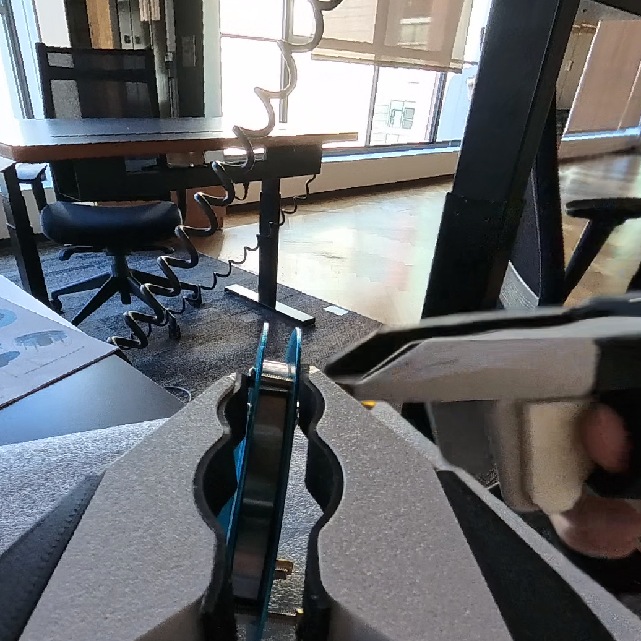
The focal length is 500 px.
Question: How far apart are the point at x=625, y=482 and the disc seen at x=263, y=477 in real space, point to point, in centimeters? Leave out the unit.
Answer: 10.9

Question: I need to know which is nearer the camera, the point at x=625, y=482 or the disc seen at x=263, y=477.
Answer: disc seen at x=263, y=477

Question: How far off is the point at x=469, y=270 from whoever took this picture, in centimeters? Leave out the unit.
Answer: 60.0

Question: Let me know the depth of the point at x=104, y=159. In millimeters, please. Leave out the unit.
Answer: 1360

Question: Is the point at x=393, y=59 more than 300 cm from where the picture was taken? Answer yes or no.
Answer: yes

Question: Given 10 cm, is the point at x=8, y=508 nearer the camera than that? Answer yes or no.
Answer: no

